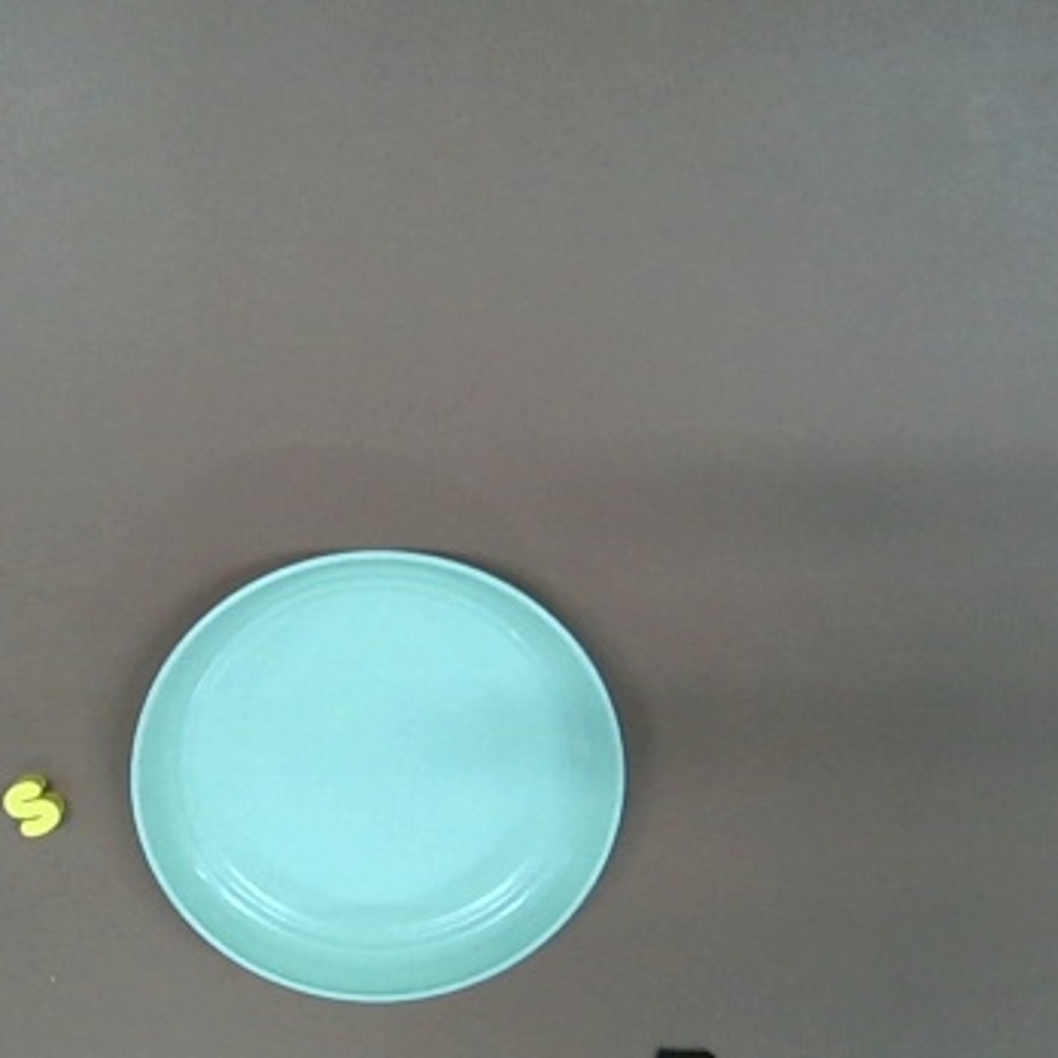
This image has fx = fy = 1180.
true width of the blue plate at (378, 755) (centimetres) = 19.5
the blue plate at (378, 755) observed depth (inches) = 19.3
